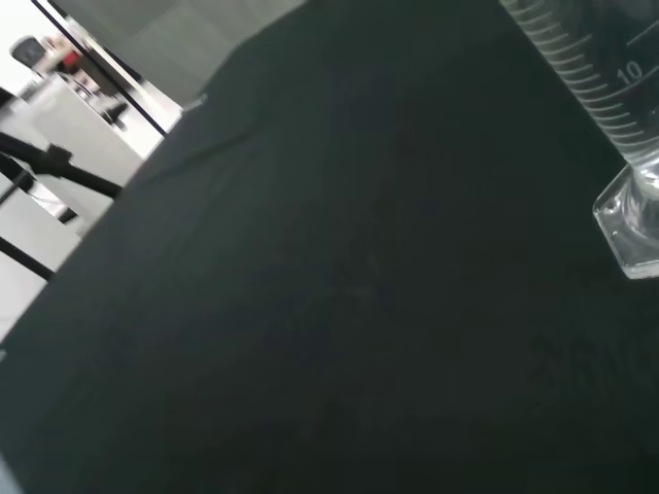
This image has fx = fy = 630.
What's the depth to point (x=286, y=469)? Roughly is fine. 11 in
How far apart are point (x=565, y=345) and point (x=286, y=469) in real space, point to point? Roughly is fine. 5 in
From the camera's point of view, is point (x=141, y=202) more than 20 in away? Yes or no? Yes
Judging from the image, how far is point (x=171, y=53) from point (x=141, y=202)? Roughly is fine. 49 in
